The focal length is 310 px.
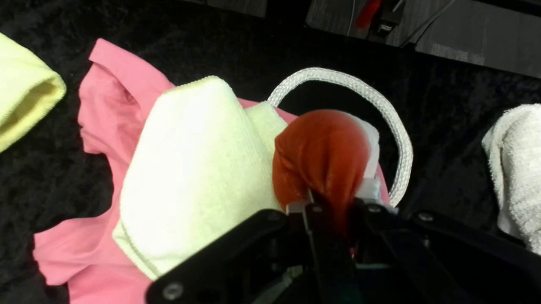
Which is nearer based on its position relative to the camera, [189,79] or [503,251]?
[503,251]

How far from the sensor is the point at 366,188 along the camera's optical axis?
142 mm

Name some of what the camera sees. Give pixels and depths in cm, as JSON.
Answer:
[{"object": "toy", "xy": [323, 148], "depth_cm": 15.0}, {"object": "pale green cloth", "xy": [199, 168], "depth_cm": 24.7}]

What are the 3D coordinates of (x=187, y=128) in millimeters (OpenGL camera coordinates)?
(-67, 20, -248)

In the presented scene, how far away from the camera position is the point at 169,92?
0.823 feet

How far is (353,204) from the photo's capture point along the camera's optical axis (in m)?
0.137

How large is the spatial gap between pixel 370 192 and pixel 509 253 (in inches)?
2.12

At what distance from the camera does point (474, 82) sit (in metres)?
0.360

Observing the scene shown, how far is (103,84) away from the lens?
29.2 cm

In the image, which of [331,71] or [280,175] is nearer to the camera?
[280,175]

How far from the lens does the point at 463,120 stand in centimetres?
34.8

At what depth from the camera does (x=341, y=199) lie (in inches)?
5.42

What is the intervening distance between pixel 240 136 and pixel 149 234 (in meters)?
0.103

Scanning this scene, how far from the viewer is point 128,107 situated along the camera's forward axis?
298mm

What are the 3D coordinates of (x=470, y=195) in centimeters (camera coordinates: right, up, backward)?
(21.1, -4.4, -32.9)

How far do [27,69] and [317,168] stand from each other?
0.296 m

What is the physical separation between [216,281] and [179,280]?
1.0cm

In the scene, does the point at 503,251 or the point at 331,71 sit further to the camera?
the point at 331,71
